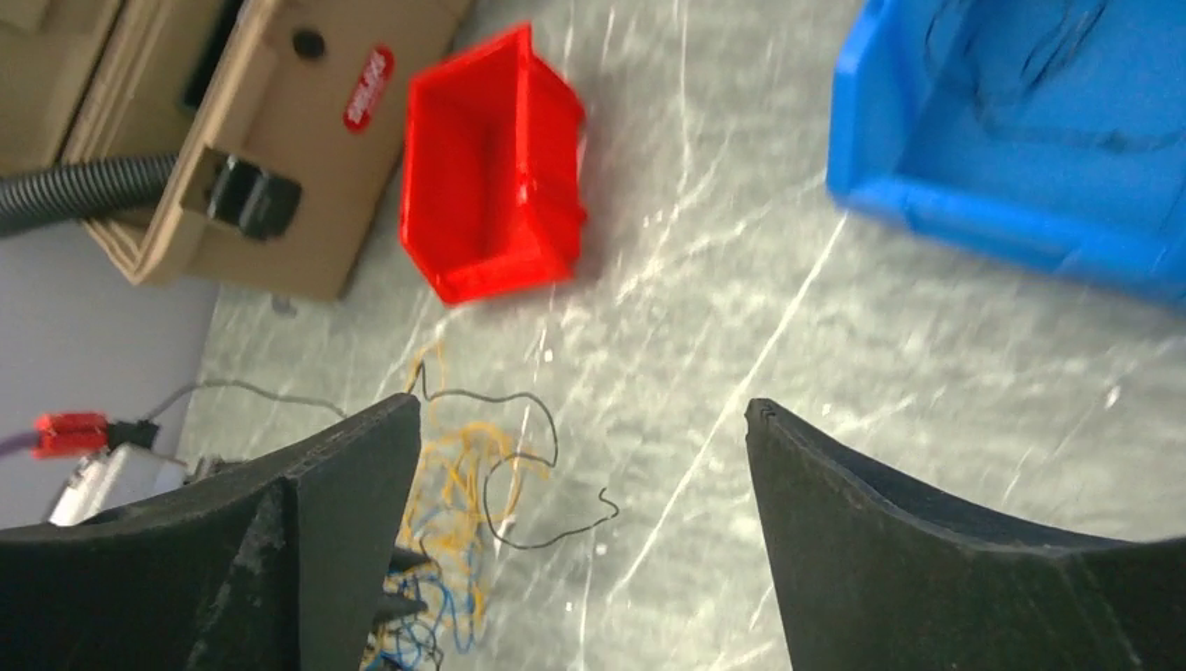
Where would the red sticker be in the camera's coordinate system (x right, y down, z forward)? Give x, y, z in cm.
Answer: (-19.5, -23.7, 52.7)
